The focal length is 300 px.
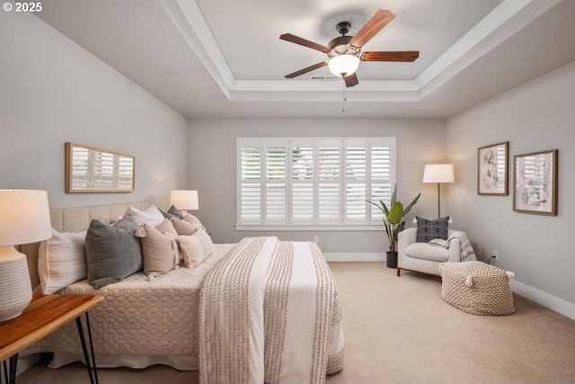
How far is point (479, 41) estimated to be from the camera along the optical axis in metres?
2.74

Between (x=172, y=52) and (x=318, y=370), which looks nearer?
(x=318, y=370)

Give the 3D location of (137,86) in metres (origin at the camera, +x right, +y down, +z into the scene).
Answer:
(-1.73, -1.22, 3.47)

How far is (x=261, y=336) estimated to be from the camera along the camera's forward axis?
1788mm

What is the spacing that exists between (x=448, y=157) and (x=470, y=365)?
371 centimetres

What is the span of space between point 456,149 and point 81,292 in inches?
201

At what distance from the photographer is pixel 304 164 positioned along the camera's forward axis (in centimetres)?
507

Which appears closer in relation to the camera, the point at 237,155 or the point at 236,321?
the point at 236,321

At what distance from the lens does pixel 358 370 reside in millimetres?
2041

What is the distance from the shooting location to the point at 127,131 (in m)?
3.27

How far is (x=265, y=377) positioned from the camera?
1.84m

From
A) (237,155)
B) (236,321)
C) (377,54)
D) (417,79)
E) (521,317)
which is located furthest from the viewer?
(237,155)

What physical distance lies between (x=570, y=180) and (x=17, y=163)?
4.63 metres

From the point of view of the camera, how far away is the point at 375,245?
5.10 meters

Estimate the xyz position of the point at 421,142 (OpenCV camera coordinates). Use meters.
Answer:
(2.28, -0.84, 5.09)

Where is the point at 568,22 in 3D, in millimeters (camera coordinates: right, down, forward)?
(2024, -1224, 2162)

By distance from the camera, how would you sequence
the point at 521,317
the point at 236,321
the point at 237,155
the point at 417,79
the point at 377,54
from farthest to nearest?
1. the point at 237,155
2. the point at 417,79
3. the point at 521,317
4. the point at 377,54
5. the point at 236,321

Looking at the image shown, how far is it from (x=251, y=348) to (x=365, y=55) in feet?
7.73

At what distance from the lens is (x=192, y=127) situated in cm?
510

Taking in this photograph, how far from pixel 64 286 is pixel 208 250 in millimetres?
1111

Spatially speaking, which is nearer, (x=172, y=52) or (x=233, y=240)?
(x=172, y=52)

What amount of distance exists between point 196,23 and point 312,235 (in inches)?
140

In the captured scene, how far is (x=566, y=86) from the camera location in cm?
293
